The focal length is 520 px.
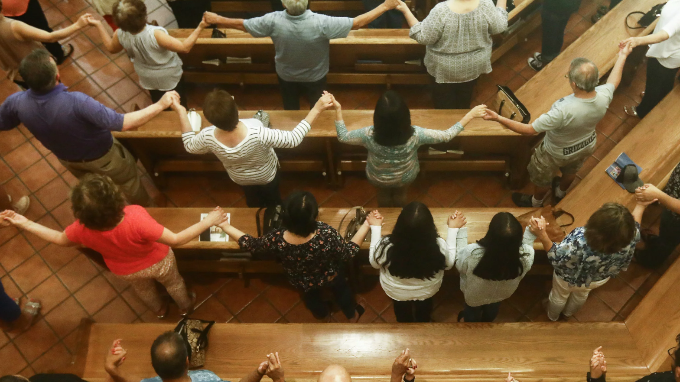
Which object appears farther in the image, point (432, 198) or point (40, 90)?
point (432, 198)

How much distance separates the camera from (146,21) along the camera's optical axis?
3.75 m

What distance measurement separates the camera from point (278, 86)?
5065mm

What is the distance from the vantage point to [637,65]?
4625 mm

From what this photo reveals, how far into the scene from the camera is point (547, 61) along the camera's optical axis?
4.83 metres

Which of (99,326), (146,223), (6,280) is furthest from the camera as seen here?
(6,280)

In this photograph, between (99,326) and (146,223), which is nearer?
(146,223)

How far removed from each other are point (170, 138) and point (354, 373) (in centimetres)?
223

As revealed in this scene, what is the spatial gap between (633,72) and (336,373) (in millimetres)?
4103

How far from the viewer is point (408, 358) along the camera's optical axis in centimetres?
255

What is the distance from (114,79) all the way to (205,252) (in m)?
2.49

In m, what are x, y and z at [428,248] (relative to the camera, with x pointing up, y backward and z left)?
(-0.30, -2.67, -0.46)

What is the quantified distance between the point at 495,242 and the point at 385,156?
1.01 m

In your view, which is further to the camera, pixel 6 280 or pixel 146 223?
pixel 6 280

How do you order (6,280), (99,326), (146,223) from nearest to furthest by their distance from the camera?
(146,223) → (99,326) → (6,280)

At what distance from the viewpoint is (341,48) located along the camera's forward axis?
14.2 feet

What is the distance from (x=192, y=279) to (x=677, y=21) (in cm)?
399

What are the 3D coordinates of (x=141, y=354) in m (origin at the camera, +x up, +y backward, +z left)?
(-1.02, -3.27, 1.23)

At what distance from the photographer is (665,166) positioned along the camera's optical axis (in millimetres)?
3656

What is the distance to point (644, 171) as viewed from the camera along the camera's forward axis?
366 centimetres

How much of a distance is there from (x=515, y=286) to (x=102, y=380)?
250cm

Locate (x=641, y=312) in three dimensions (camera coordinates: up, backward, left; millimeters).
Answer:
(-770, -3201, -1905)

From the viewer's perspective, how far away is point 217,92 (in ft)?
9.55
